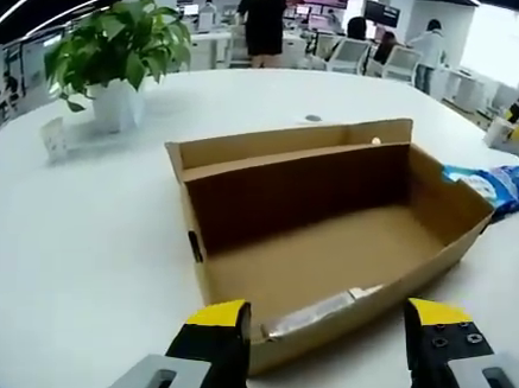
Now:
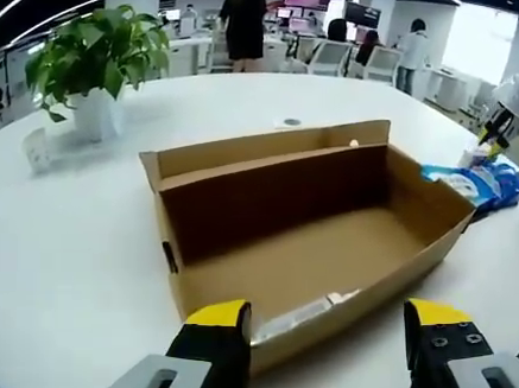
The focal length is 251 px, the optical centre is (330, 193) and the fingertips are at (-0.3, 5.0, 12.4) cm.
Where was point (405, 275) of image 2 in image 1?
[422, 275]
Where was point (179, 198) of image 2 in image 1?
[204, 189]
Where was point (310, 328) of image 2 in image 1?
[335, 321]
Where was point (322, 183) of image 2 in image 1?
[344, 179]
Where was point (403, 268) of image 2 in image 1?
[420, 268]
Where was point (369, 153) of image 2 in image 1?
[391, 151]
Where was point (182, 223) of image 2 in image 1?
[205, 214]
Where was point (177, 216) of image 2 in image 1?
[201, 207]
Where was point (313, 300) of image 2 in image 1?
[334, 295]
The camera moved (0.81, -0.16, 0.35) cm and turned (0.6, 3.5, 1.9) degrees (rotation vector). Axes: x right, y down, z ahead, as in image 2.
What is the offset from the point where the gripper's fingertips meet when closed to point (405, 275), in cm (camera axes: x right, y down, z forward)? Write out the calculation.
Same point in image 1: (422, 275)
Lens distortion: too large to triangulate
Estimated depth ≈ 21.2 cm
Right of the camera ≈ 6.9 cm
Down from the camera ≈ 7.5 cm
Offset = (right, down, depth) - fingertips = (6.9, 7.5, 21.2) - (-0.3, 5.0, 12.4) = (7.2, 2.5, 8.8) cm
If I closed now, would that point be between the fingertips? no
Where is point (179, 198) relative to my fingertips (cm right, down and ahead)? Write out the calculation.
Same point in image 1: (204, 189)
Lens distortion: too large to triangulate
Estimated depth ≈ 19.7 cm
Right of the camera ≈ -13.5 cm
Down from the camera ≈ 0.5 cm
Offset = (right, down, depth) - fingertips = (-13.5, 0.5, 19.7) - (-0.3, 5.0, 12.4) = (-13.2, -4.5, 7.3) cm
If I closed now, would that point be between the fingertips? no
